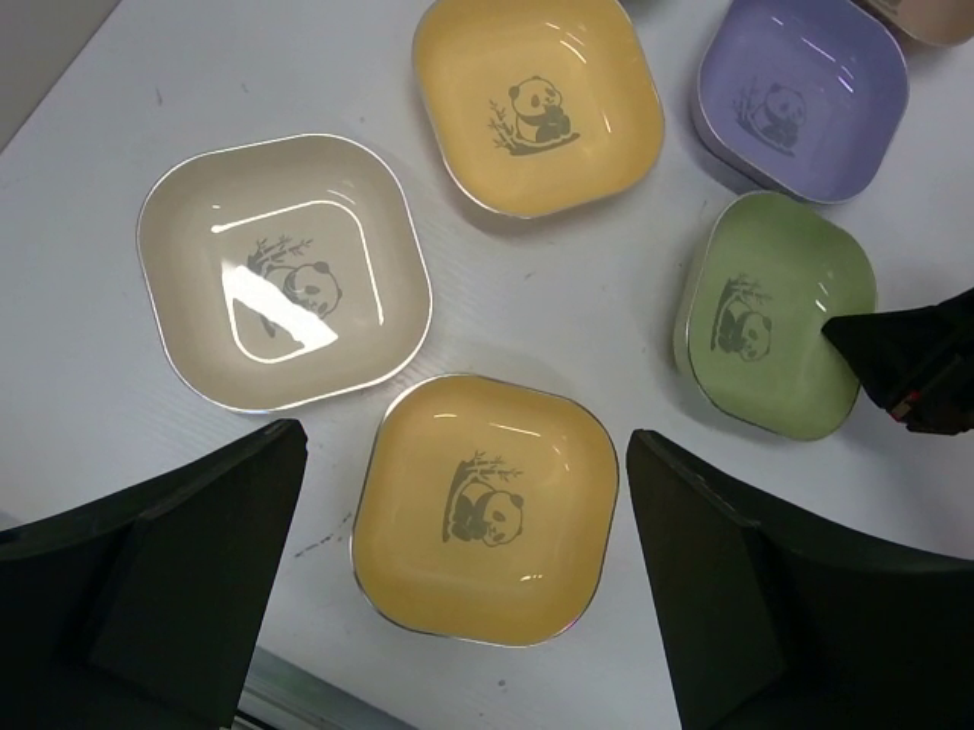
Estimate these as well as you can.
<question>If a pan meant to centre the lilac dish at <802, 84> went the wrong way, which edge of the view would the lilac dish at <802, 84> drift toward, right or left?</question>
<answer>right</answer>
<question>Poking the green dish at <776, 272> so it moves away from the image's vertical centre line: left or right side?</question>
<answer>left</answer>
